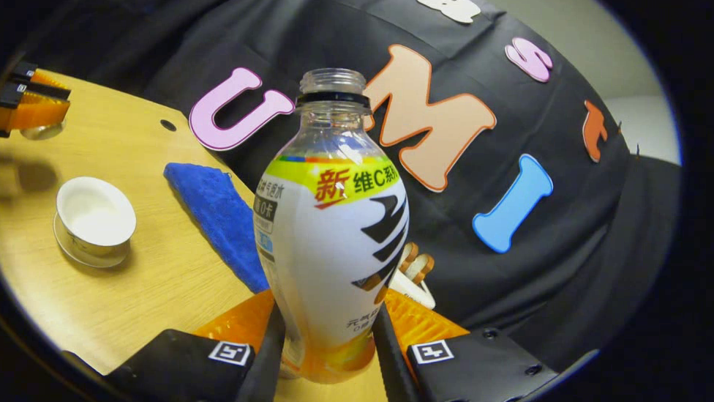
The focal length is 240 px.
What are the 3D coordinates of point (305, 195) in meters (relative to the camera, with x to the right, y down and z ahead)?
(-0.015, -0.002, 0.067)

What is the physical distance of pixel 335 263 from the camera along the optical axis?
70 millimetres

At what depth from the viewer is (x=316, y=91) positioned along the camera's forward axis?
77mm

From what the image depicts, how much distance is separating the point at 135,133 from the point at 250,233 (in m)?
0.410

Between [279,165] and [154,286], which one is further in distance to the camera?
[154,286]

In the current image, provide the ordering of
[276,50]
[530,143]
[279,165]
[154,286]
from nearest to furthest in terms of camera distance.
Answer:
[279,165] < [154,286] < [530,143] < [276,50]

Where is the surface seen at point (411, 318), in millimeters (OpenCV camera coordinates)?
(28, 65, 100)

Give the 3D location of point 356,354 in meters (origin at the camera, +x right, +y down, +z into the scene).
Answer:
(0.003, 0.096, 0.103)

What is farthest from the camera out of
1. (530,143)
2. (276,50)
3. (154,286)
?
(276,50)

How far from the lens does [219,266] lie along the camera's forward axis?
0.309 meters

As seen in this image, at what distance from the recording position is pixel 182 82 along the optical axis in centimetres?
58.6

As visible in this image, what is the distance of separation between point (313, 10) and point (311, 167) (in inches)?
38.02

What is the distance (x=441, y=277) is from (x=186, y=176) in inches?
26.08

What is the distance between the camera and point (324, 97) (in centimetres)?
7.7

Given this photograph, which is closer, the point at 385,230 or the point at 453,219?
the point at 385,230

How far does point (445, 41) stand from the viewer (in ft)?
1.843

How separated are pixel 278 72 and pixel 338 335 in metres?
0.792

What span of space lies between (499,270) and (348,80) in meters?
0.688

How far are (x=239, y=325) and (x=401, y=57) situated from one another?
755 millimetres

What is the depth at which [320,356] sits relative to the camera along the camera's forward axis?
0.314 feet

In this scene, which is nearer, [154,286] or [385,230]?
[385,230]

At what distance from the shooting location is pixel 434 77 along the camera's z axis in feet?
1.884

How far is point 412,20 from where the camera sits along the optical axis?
0.563 m
